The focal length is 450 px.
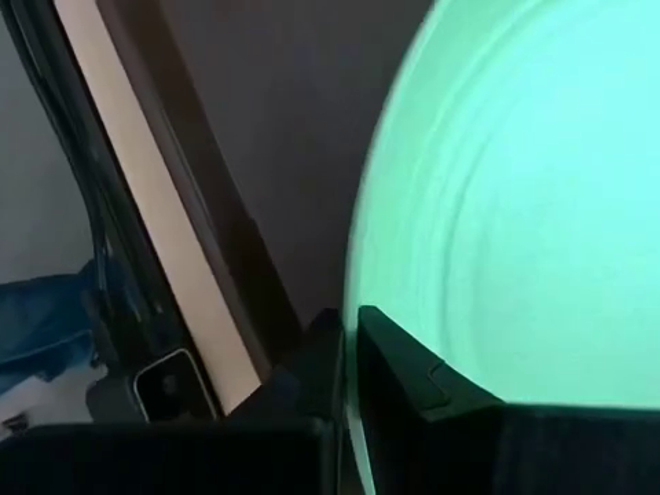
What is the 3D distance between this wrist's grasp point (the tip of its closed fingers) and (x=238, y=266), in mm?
108

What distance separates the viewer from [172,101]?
0.205 m

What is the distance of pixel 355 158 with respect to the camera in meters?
0.197

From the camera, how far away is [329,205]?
0.201 metres

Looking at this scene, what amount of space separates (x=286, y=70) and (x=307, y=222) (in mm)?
68

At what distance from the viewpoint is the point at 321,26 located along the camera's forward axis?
193 mm

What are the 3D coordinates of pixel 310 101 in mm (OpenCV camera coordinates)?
(-9, -65, 197)

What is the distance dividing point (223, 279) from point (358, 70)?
0.366ft

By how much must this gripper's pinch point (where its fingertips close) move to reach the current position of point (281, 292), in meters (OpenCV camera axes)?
(-0.026, 0.002, 0.095)

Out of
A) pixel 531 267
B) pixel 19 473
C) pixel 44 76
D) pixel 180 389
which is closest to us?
pixel 19 473

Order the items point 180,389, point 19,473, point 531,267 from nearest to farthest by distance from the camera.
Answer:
point 19,473 → point 531,267 → point 180,389

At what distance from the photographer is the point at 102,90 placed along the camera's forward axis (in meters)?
0.212

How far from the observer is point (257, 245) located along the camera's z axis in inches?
8.08

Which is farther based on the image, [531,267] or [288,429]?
[531,267]

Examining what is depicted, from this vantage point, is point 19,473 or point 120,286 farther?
point 120,286

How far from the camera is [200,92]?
0.664 feet

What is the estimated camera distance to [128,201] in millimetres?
215

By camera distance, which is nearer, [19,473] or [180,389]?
[19,473]

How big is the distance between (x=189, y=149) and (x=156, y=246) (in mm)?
50

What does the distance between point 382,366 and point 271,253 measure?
0.137 meters

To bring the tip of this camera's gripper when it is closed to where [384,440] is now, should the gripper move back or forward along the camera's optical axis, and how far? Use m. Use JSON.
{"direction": "back", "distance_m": 0.036}

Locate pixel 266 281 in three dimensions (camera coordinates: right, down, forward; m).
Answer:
(-0.030, 0.016, 0.205)

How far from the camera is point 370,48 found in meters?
0.191

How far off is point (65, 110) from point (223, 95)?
0.089 meters

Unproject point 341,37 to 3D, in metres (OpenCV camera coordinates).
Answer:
(0.005, -0.090, 0.192)

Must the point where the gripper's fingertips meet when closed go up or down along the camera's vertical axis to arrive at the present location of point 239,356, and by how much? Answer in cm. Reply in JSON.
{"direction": "down", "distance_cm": 3.3}
